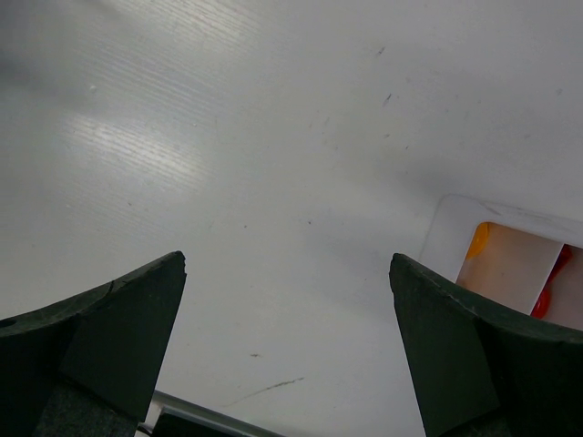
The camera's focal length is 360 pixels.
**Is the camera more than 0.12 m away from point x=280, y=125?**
Yes.

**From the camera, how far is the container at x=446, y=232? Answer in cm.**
Approximately 28.7 cm.

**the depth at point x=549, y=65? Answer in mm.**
Approximately 276 mm.

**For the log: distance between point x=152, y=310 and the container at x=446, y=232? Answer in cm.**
Approximately 23.9 cm.

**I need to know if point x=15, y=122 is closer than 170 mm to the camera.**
No.

